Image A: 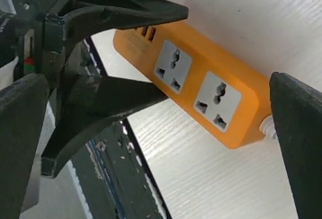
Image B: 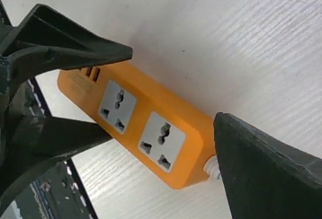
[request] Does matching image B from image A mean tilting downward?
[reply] no
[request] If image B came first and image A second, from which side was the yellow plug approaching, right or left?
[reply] left
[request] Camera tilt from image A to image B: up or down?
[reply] up
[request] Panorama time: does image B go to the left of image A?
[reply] no
